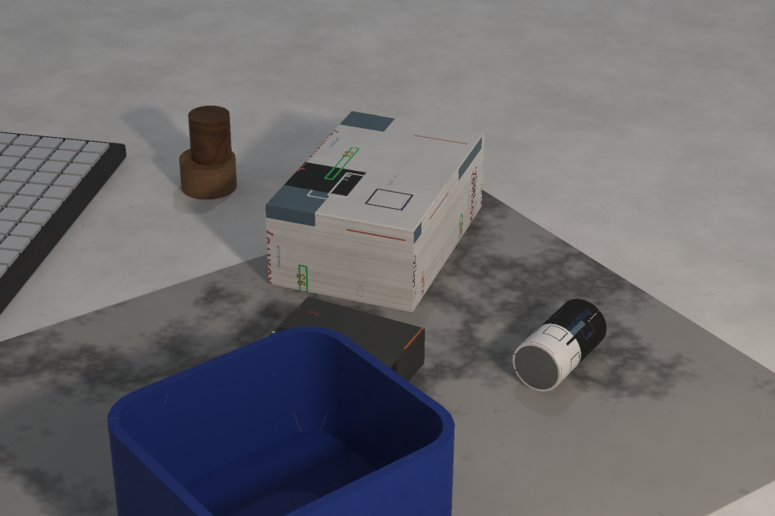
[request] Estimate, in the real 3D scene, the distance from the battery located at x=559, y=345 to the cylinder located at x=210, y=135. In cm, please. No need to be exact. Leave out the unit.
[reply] 34
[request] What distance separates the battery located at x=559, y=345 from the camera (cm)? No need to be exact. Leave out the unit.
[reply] 89
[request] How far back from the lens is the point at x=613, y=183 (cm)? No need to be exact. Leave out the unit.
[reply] 114
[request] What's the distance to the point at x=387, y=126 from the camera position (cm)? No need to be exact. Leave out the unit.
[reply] 107
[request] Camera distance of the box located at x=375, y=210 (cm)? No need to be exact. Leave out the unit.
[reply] 96
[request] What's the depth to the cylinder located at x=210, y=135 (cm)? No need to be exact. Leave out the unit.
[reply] 109
